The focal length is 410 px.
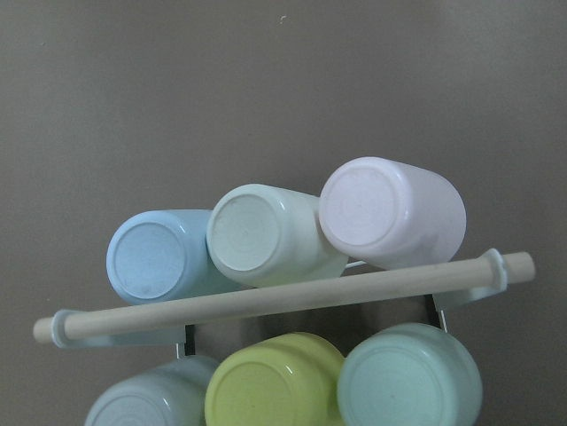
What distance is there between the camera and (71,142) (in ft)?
1.304

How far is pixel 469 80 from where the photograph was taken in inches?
13.23

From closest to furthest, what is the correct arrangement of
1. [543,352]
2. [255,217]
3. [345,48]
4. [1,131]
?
1. [255,217]
2. [543,352]
3. [345,48]
4. [1,131]

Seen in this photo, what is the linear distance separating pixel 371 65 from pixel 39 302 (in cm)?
35.9

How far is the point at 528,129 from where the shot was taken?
315 mm

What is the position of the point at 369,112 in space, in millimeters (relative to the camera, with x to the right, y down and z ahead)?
(72, -87, 347)

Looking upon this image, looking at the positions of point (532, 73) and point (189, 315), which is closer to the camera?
point (189, 315)

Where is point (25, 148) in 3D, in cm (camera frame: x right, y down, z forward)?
(-25.4, -6.5, 40.3)

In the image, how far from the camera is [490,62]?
0.334 meters

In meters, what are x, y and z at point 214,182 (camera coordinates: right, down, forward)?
(-0.061, -0.029, 0.365)

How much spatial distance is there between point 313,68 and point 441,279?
262 mm

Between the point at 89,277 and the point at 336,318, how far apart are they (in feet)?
0.718

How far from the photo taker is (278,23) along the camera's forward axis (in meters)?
0.388

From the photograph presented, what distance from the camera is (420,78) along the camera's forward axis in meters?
0.345

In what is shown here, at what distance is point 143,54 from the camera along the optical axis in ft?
1.338

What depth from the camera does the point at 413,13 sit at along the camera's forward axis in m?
0.358

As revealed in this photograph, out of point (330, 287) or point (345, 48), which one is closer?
point (330, 287)

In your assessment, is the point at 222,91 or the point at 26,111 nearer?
the point at 222,91

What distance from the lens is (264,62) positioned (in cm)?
38.4

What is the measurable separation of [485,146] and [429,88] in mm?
67

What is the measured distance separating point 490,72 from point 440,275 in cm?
24.3

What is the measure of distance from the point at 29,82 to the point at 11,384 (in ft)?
0.952

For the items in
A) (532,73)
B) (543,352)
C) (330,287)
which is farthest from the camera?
(532,73)
